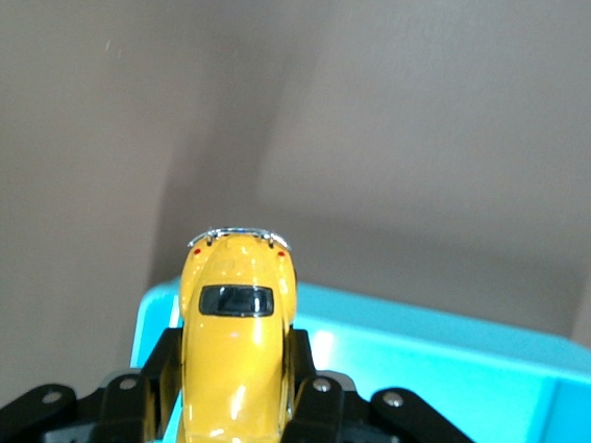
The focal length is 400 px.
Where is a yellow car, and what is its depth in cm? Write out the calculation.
Position in the image: (239, 277)
Opposite edges: (182, 340), (285, 343)
Apparent size = sqrt((285 - 182)^2 + (343 - 340)^2) = 103 px
Physical size ≈ 3.7 cm
Depth = focal length * physical size / apparent size = 400 * 3.7 / 103 = 14.4 cm
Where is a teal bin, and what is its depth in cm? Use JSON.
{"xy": [515, 387], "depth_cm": 31.7}
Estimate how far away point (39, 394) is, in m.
0.108
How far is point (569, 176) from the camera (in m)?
0.302
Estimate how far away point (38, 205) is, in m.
0.316
